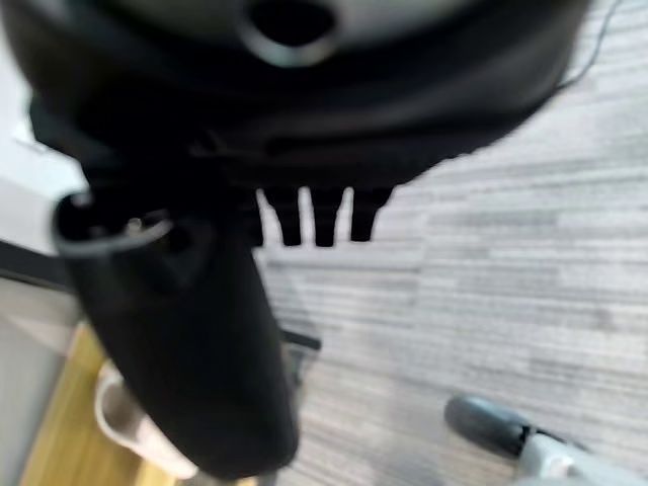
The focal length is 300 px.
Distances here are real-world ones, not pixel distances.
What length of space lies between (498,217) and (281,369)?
0.578 metres

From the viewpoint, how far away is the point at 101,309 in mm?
65

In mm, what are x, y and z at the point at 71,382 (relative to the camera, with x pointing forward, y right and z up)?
(437, -363, -188)

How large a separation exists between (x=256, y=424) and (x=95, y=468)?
0.546m

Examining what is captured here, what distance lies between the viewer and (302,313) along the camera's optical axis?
690 mm

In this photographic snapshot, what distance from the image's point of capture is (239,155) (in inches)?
2.18

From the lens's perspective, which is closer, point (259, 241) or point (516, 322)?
point (259, 241)

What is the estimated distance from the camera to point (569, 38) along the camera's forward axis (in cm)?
4.4

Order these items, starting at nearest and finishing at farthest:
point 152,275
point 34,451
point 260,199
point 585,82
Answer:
point 152,275 → point 260,199 → point 34,451 → point 585,82

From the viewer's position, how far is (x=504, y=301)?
0.503 m

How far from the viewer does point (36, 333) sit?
1.459 feet

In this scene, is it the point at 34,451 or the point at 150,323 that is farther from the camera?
the point at 34,451

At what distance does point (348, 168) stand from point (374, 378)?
0.571m

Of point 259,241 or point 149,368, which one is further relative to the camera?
point 259,241

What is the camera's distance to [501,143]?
59.2cm

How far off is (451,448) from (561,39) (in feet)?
1.884

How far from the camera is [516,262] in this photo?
0.513 m

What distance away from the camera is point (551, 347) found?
1.493 ft

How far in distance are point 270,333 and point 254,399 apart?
0.019 meters

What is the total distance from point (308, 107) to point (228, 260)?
0.124 feet

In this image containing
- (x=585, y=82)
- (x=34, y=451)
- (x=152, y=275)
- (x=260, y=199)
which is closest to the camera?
(x=152, y=275)

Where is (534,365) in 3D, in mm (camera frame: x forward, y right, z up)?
(458, 326, -171)

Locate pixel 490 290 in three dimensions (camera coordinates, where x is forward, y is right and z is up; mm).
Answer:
(518, 292, -64)
